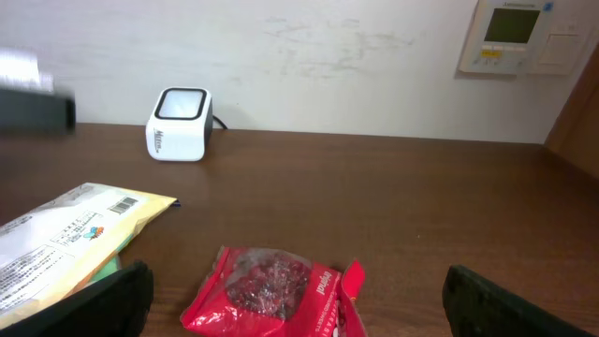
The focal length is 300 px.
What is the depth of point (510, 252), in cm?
35.5
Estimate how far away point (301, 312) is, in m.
0.235
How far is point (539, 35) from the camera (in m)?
0.524
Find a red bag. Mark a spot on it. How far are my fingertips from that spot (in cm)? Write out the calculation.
Where the fingertips would meet: pixel (296, 278), depth: about 9.5 cm
Red bag: pixel (267, 296), depth: about 24.5 cm
Ahead = object depth - fingertip depth = 24.5 - 9.5 = 15.0 cm
Right of the fingertips: about -2.4 cm
Down from the fingertips: about 7.0 cm
Distance = sqrt(ahead^2 + right^2 + down^2) = sqrt(15.0^2 + (-2.4)^2 + 7.0^2) = 16.7 cm
